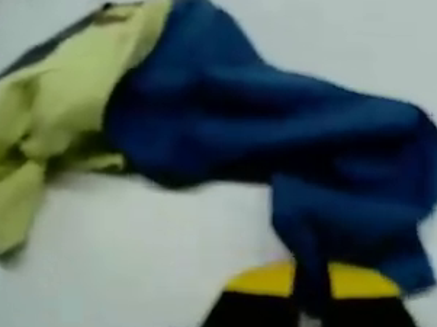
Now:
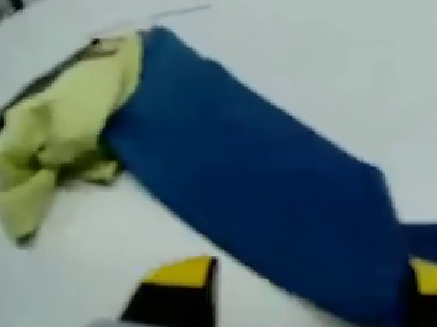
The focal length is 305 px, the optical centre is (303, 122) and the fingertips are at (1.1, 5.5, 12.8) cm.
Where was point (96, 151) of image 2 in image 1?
[99, 136]
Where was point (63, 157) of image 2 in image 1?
[53, 146]
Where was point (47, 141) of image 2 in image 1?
[32, 127]
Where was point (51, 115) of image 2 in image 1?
[38, 95]
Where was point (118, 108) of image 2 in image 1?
[126, 82]
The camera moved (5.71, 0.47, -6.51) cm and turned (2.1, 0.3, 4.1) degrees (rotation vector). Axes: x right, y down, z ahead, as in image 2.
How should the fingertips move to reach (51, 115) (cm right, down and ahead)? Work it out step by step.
Same point in image 1: (38, 95)
Lens distortion: too large to triangulate
Depth ≈ 20.7 cm
Right of the camera ≈ -22.9 cm
Down from the camera ≈ -0.6 cm
Offset = (right, down, depth) − fingertips = (-22.9, -0.6, 20.7) − (1.1, 5.5, 12.8) = (-24.0, -6.1, 7.9) cm
If I closed now, would that point be between the fingertips? no
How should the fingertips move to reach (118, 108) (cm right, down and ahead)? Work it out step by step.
Same point in image 1: (126, 82)
Lens distortion: too large to triangulate
Depth ≈ 27.2 cm
Right of the camera ≈ -19.1 cm
Down from the camera ≈ -1.4 cm
Offset = (right, down, depth) − fingertips = (-19.1, -1.4, 27.2) − (1.1, 5.5, 12.8) = (-20.2, -6.9, 14.4) cm
If I closed now, would that point be between the fingertips? no
